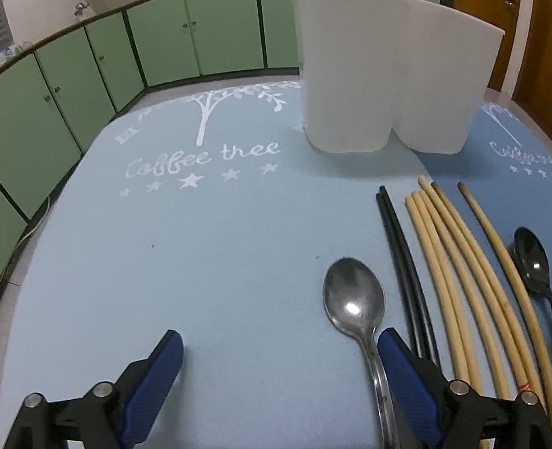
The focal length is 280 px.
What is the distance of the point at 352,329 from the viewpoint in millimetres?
113

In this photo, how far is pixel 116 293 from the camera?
0.453 feet

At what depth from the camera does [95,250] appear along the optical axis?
0.528 ft

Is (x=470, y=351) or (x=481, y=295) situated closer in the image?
(x=470, y=351)

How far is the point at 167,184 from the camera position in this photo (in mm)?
194

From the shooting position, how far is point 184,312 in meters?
0.128

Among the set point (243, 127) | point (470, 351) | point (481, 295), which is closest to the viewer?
point (470, 351)

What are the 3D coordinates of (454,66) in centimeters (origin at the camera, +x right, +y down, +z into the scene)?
(12.1, -11.3, 13.8)

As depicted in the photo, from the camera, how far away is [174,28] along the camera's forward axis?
1.440 m

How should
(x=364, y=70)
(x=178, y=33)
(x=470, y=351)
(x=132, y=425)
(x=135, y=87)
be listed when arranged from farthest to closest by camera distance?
(x=135, y=87) → (x=178, y=33) → (x=364, y=70) → (x=470, y=351) → (x=132, y=425)

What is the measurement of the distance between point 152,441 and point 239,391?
0.050 meters

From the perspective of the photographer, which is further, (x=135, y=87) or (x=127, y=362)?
(x=135, y=87)

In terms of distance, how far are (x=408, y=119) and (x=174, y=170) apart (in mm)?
186

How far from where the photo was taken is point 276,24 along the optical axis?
55.92 inches

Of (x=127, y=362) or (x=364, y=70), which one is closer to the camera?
(x=127, y=362)

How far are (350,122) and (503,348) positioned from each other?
172 mm

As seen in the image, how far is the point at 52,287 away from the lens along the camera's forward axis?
0.144m

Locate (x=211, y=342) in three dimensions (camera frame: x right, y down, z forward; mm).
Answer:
(-30, 54, 118)

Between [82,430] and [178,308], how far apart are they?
0.087 meters

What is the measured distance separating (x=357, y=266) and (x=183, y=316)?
0.090 meters

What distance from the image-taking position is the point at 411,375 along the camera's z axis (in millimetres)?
74

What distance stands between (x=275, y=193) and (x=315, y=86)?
7.7cm

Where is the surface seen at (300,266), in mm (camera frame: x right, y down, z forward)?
(13, 21, 141)
